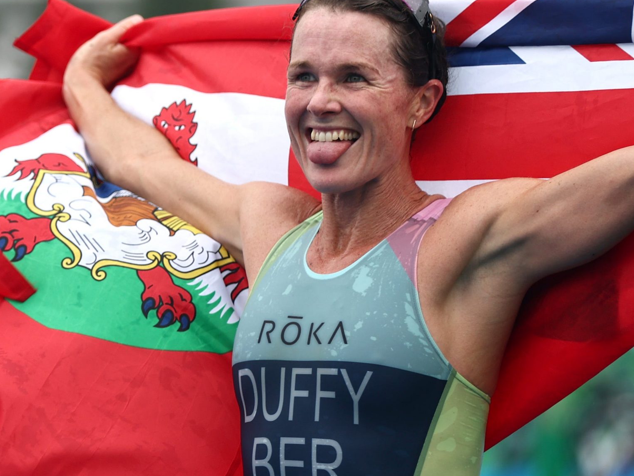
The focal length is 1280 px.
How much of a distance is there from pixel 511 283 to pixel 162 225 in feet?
3.13

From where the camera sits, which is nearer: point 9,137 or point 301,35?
point 301,35

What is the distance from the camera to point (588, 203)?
7.51 ft

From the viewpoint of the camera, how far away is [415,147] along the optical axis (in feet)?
9.30

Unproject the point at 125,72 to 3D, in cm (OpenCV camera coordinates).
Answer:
(-51, -44, 343)

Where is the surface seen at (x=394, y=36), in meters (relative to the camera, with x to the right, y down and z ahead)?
(0.15, -0.38, 2.44)

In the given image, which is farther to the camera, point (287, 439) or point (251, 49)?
point (251, 49)

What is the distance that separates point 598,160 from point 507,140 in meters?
0.46

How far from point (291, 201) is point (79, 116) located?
0.77 metres

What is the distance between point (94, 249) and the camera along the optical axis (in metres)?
2.97

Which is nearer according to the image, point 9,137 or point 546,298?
point 546,298

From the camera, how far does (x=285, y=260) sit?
259 cm

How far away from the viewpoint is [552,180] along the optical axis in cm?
233

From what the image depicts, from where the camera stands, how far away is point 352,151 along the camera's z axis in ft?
7.97

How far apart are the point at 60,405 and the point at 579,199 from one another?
4.06 feet

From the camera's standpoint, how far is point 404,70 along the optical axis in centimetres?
246

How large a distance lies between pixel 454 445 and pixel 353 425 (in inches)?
7.7

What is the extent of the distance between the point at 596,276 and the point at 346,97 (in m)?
0.60

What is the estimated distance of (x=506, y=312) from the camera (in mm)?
2413

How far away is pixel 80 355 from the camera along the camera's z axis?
286 cm

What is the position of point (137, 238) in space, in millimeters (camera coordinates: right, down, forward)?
(-410, 1, 2960)
